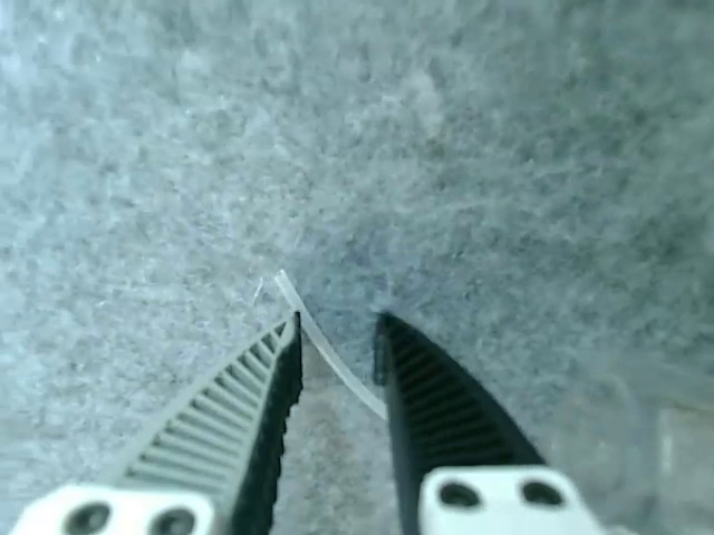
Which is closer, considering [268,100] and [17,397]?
[268,100]

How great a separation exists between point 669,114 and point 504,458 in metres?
0.082

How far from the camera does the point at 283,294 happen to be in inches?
4.94

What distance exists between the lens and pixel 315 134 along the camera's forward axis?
11.5 centimetres

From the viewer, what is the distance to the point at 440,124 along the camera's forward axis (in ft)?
0.370

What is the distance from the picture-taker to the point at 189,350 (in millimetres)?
131

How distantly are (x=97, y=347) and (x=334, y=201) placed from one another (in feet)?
0.243

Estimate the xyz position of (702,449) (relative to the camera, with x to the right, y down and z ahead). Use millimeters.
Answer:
(90, 47, 130)

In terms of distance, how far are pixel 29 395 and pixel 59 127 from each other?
0.242ft

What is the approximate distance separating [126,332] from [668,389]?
5.45 inches

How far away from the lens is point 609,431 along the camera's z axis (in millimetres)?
130

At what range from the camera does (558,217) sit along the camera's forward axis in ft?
0.382

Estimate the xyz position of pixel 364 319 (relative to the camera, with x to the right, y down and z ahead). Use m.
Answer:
(0.002, 0.013, 0.126)

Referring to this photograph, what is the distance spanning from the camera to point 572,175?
0.373 ft

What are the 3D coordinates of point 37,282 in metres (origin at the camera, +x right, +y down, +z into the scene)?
(-0.081, 0.003, 0.129)

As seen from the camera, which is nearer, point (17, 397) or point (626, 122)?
point (626, 122)

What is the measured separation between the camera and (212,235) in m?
0.123

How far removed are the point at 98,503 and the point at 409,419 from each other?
5.3 cm

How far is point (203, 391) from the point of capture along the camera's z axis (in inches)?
3.97
